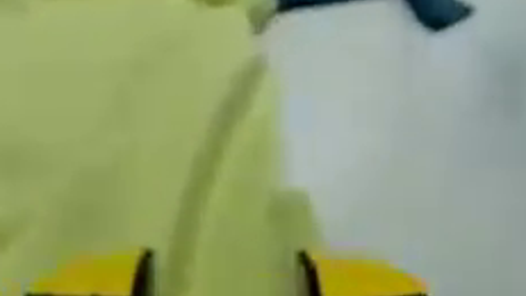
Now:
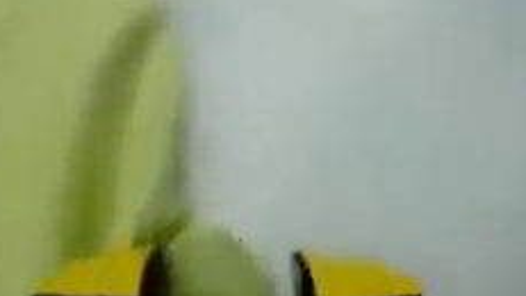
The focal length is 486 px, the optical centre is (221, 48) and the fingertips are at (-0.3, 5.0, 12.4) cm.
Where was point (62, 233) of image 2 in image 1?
[181, 221]
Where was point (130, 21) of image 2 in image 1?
[243, 79]
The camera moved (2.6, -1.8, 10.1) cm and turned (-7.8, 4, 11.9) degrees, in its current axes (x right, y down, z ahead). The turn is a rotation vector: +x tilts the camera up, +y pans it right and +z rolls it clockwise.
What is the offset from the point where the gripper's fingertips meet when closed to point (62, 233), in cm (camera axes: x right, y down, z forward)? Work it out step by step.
Same point in image 1: (181, 221)
Lens distortion: too large to triangulate
Estimated depth ~ 13.0 cm
Right of the camera ~ -4.7 cm
Down from the camera ~ 5.4 cm
Offset = (right, down, depth) - fingertips = (-4.7, 5.4, 13.0) - (-0.3, 5.0, 12.4) = (-4.4, 0.4, 0.6) cm
Would the fingertips close on that exact spot? maybe
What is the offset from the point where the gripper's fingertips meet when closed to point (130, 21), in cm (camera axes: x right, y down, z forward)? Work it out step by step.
Same point in image 1: (243, 79)
Lens distortion: small
Corrected for the turn = (243, 79) rotated by (7.8, -4, -11.9) degrees = (208, 11)
Disparity in x = 208 - 130 = 78 px
Pixels from centre = 208 - 221 = -13 px
Depth = (focal length * move right - pixels from centre * move ahead) / disparity = (486 * 2.6 - (-13) * 10.1) / 78 = (1263.6 - (-131.3)) / 78 = 1394.9 / 78 = 17.9 cm
Right of the camera = (x - centre x) * depth / focal length = (130 - 221) * 17.9 / 486 = -3.4 cm
Down from the camera = (y - centre y) * depth / focal length = (21 - 48) * 17.9 / 486 = -1.0 cm
Offset = (right, down, depth) - fingertips = (-3.4, -1.0, 17.9) - (-0.3, 5.0, 12.4) = (-3.1, -6.0, 5.5) cm
Would the fingertips close on that exact spot? no
